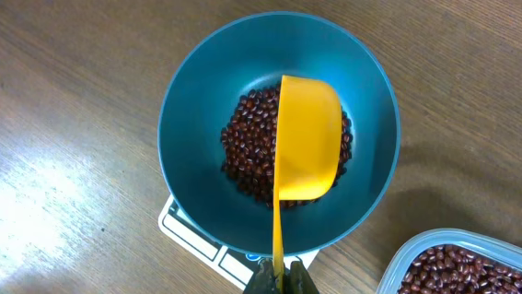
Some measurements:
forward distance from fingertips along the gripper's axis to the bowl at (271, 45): 7.2 inches
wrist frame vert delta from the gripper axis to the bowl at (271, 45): up 2.3 inches
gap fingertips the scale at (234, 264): 8.4 inches
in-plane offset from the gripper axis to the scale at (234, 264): left 2.0 inches, then down 5.4 inches
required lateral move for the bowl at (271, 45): left
